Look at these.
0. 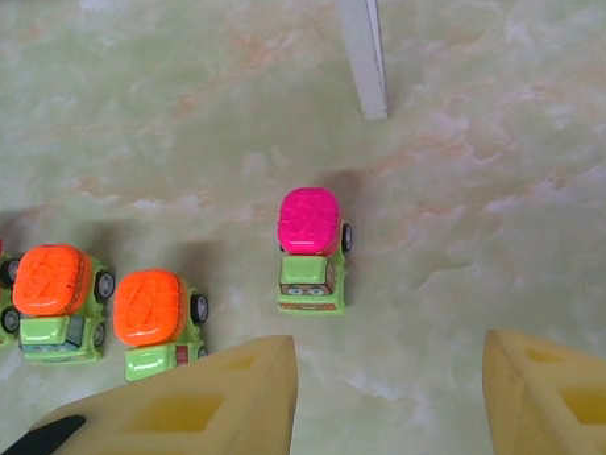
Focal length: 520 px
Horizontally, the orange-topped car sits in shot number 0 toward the left.
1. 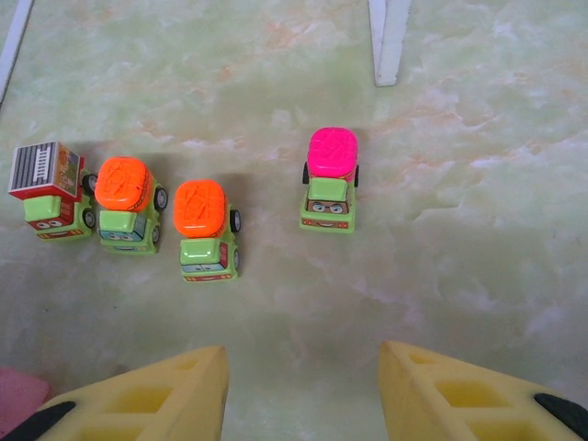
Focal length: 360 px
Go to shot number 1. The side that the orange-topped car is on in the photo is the left.
